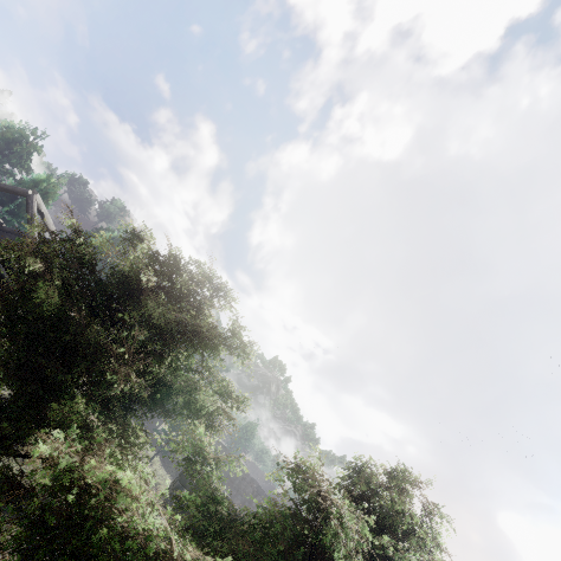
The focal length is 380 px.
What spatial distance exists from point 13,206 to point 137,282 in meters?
25.9

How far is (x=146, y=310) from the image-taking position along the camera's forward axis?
31.8ft

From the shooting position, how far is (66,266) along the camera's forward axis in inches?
392

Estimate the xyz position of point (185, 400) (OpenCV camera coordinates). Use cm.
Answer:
(-237, 298, 937)

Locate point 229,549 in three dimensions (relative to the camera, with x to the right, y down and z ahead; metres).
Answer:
(-0.54, 2.79, 3.89)

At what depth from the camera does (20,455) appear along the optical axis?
9.10 m

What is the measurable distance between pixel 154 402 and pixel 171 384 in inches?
36.7

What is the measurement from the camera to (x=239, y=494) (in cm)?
4395

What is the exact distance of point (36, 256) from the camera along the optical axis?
8.80m

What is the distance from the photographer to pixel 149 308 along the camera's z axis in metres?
9.86

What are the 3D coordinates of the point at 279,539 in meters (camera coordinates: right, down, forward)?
(-0.01, 2.83, 4.10)

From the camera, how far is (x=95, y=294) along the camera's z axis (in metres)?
10.5

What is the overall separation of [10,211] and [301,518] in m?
32.4

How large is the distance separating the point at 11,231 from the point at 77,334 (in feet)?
66.6

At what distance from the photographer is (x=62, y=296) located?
8.54m

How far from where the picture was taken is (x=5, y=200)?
2787 cm
